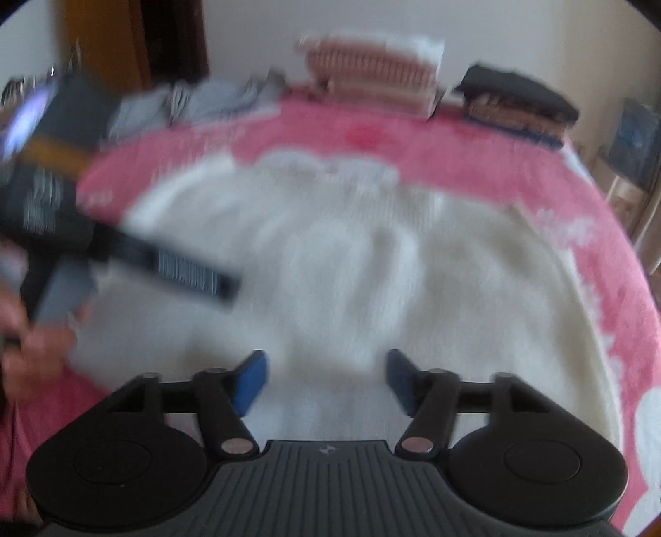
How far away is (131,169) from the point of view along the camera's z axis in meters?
0.312

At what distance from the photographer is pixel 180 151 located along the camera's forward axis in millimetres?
339

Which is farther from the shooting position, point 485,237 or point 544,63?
point 544,63

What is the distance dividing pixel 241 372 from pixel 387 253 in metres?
0.128

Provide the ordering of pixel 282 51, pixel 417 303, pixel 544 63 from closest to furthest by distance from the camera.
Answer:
pixel 417 303
pixel 544 63
pixel 282 51

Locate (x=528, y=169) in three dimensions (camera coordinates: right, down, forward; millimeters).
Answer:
(306, -172, 373)

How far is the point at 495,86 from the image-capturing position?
1.477 feet

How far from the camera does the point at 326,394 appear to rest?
0.141 meters

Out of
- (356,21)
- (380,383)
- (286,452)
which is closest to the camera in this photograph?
(286,452)

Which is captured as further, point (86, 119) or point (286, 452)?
point (86, 119)

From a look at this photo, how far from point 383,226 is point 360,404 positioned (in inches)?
4.98

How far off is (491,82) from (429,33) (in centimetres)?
97.8

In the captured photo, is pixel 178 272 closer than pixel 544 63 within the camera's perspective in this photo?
Yes

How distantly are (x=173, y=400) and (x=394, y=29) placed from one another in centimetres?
163.5

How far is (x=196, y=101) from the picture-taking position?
48.5cm

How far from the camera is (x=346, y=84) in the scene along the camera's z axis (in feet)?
1.786

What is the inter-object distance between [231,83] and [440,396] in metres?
0.692

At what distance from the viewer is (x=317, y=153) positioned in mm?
341

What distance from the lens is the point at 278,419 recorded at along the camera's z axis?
13.5 centimetres

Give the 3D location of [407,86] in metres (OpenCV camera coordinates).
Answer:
(0.159, -0.391, 0.509)

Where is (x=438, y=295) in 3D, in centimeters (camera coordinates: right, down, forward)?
(6.6, 0.7, 17.4)

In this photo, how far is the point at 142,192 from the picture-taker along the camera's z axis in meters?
0.279

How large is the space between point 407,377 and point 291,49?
1.789 metres
